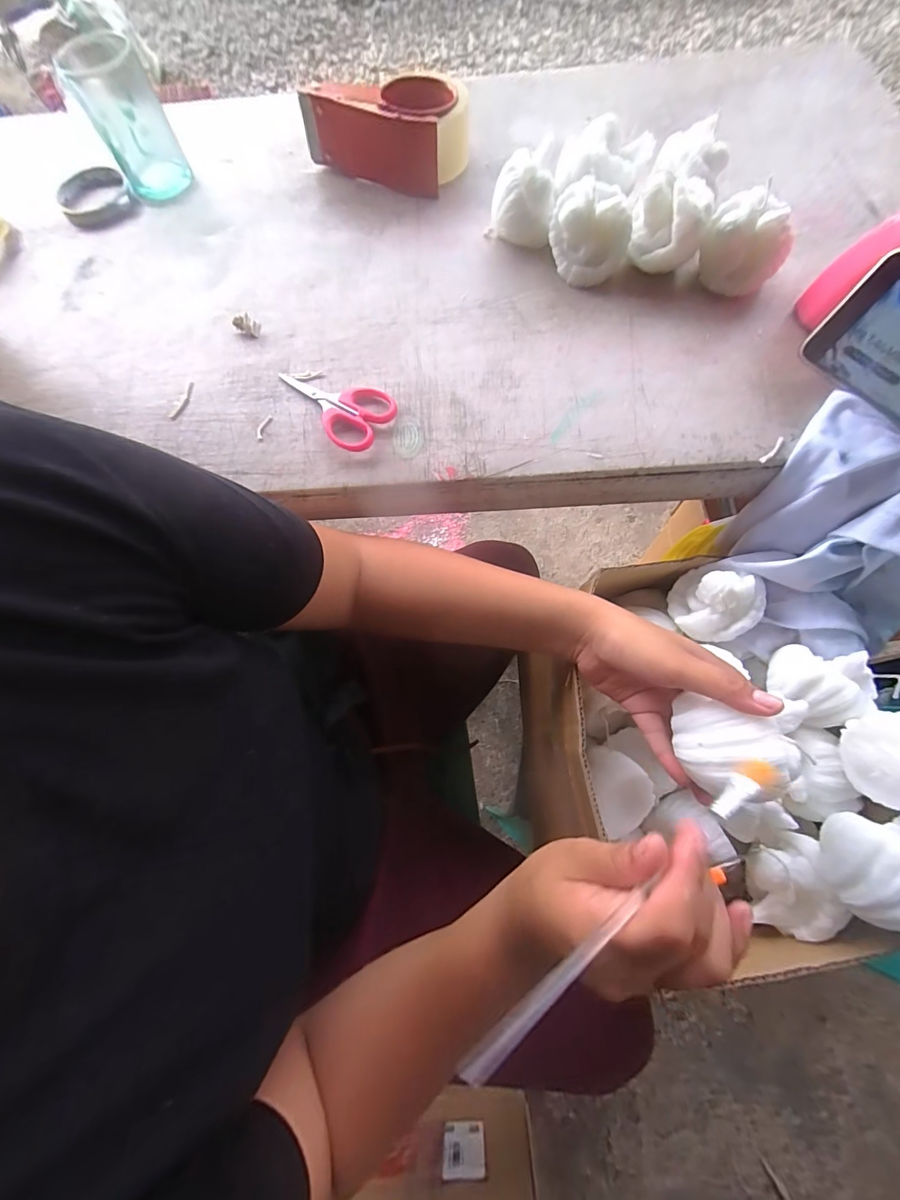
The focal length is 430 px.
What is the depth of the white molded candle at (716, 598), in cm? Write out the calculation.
Opposite edges: (666, 602), (766, 602)
True span across the line of sight ≈ 8.7 cm
Span in pixels = 766 - 666 = 100 px
Depth = focal length · true span / span in pixels = 430 · 8.7 / 100 = 37.4 cm
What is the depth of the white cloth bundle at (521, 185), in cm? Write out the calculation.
Opposite edges: (546, 135), (532, 249)
True span across the line of sight ≈ 10.8 cm
Span in pixels = √((546 - 532)² + (249 - 135)²) = 115 px
Depth = focal length · true span / span in pixels = 430 · 10.8 / 115 = 40.4 cm
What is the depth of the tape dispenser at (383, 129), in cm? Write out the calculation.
Opposite edges: (305, 134), (468, 134)
True span across the line of sight ≈ 17.2 cm
Span in pixels = 468 - 305 = 163 px
Depth = focal length · true span / span in pixels = 430 · 17.2 / 163 = 45.4 cm
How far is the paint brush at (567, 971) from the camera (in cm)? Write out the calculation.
Opposite edges: (770, 763), (459, 1082)
True span across the line of sight ≈ 20.6 cm
Span in pixels = √((770 - 459)² + (1082 - 763)²) = 446 px
Depth = focal length · true span / span in pixels = 430 · 20.6 / 446 = 19.9 cm
